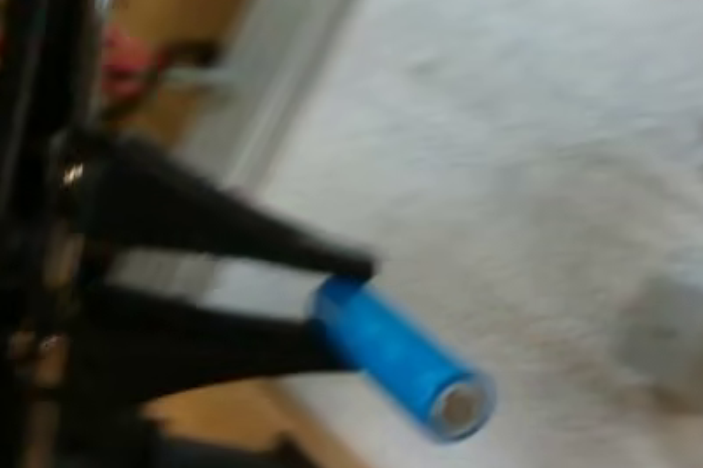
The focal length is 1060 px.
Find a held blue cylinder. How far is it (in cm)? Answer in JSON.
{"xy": [404, 356], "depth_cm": 23.9}
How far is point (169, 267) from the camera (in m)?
0.69
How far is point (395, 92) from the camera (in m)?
0.61
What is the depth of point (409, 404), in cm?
23.4
